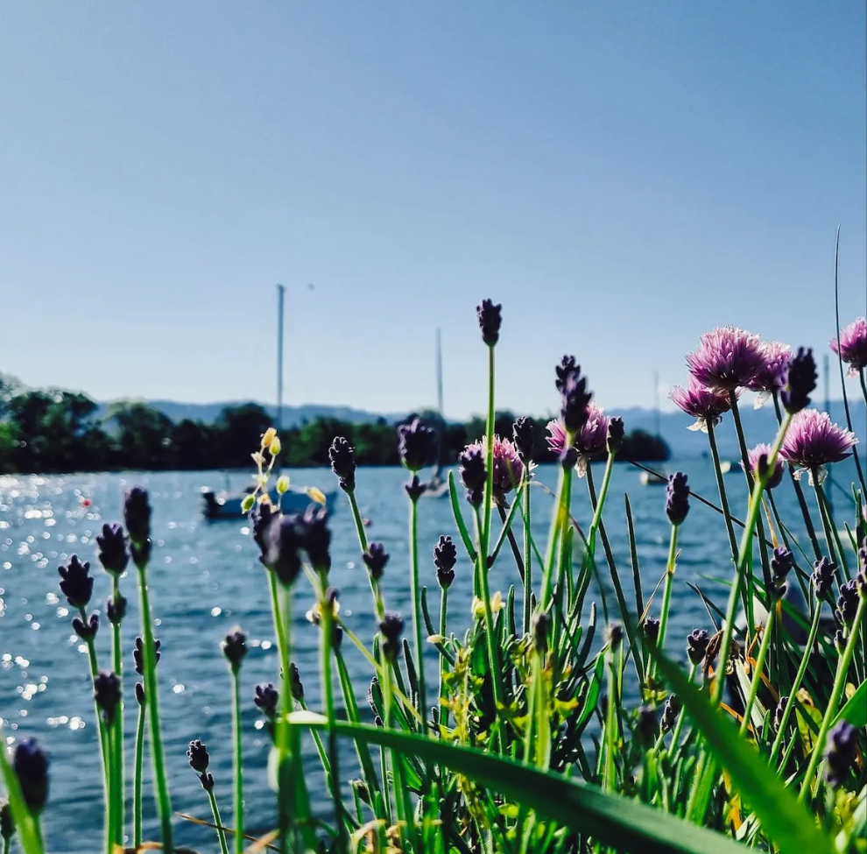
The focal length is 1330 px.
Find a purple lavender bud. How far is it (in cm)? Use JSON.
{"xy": [31, 773], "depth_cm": 40.2}
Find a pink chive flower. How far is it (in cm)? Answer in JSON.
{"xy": [815, 443], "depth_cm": 65.0}
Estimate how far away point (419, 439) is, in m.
0.48
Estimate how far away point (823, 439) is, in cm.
64.8
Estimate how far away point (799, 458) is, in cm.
65.5
